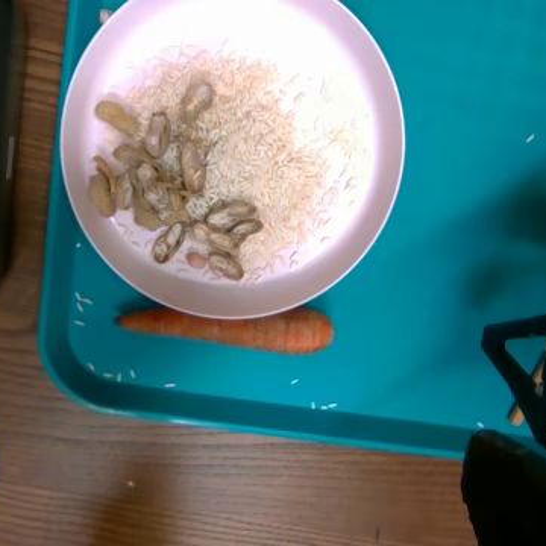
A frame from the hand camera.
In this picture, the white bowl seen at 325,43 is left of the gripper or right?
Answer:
right
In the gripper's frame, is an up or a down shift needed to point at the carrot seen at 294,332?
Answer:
down
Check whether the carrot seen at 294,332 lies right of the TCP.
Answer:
yes
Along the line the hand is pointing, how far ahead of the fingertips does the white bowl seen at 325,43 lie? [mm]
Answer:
226
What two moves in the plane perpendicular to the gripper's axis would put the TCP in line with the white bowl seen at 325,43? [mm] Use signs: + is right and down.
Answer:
52, -68
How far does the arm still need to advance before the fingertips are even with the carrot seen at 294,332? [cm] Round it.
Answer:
17
